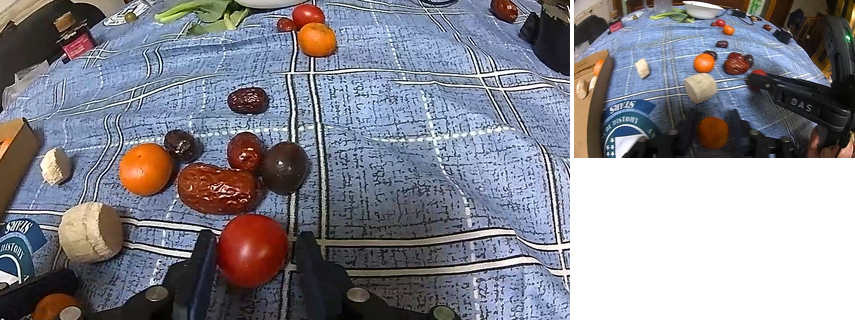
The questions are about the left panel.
**Question:** How long does the big date at (221,189) measure from end to end?
[A] 2.6 centimeters [B] 4.4 centimeters [C] 1.5 centimeters
**Answer:** B

**Question:** What's the minimum gripper opening that fits around the big date at (221,189)?
[A] 3.6 centimeters [B] 2.4 centimeters [C] 5.3 centimeters
**Answer:** B

**Question:** Distance of the tomato at (252,251) from the lens?
[A] 3.3 centimeters [B] 20.0 centimeters [C] 6.0 centimeters [D] 10.9 centimeters
**Answer:** D

**Question:** What depth would a depth sensor at the camera report for the big date at (221,189)?
[A] 53.8 centimeters [B] 34.4 centimeters [C] 14.0 centimeters [D] 22.0 centimeters
**Answer:** C

